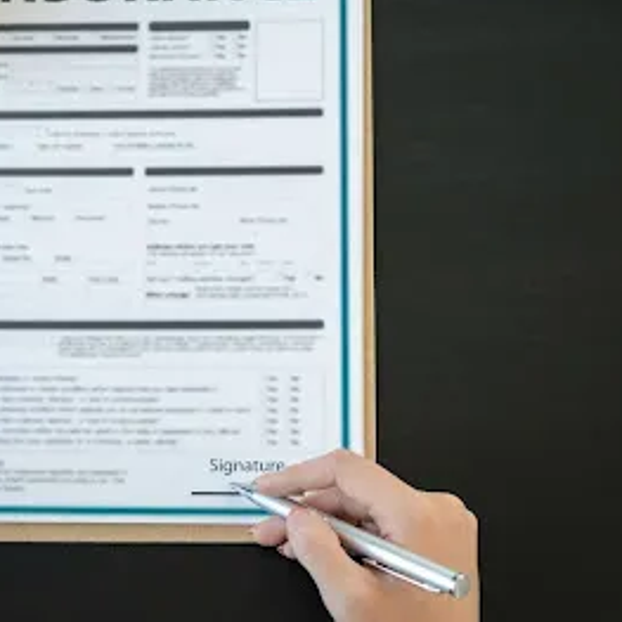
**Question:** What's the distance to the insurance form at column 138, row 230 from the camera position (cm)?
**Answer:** It's 95 cm away.

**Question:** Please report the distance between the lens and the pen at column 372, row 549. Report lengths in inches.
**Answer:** Close to 33 in.

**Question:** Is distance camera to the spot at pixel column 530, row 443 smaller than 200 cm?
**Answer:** Yes.

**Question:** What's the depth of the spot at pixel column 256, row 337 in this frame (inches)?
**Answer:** 37 in or so.

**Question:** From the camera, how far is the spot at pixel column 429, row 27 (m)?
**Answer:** Depth: 0.97 m.

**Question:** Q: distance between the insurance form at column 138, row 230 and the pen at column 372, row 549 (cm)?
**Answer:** roughly 21 cm

